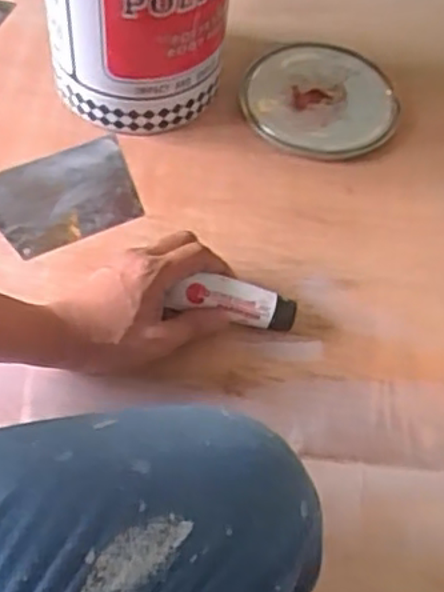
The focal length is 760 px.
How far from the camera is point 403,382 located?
0.586 metres

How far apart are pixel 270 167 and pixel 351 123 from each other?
0.093 meters

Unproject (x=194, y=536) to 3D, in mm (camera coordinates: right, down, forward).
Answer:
(-13, 110, 345)

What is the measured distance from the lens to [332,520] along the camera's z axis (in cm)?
51.1

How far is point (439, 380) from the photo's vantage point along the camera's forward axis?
58.9 centimetres

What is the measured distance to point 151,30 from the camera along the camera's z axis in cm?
61.5

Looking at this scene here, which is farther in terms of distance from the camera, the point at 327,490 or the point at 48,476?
the point at 327,490

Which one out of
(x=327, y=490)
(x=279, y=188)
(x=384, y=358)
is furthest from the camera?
(x=279, y=188)

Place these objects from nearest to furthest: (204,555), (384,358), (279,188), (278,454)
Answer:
(204,555)
(278,454)
(384,358)
(279,188)

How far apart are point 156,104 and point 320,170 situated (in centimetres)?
16.0

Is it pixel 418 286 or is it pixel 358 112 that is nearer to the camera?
pixel 418 286

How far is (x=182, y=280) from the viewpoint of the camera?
576mm

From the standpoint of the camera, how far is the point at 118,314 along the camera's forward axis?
1.736 feet

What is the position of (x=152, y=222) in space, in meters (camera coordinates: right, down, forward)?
(-0.060, -0.064, 0.653)

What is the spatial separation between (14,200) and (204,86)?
20.0 cm

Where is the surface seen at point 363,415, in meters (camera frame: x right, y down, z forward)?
(0.105, 0.089, 0.567)

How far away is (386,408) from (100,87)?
36.6 centimetres

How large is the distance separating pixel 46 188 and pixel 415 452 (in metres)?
0.377

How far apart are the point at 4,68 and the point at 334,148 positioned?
0.328 meters

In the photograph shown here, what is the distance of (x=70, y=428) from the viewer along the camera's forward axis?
0.382 metres

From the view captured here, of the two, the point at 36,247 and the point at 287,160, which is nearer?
the point at 36,247

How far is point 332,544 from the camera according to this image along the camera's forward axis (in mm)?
500

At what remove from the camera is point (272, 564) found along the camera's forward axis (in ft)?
1.161
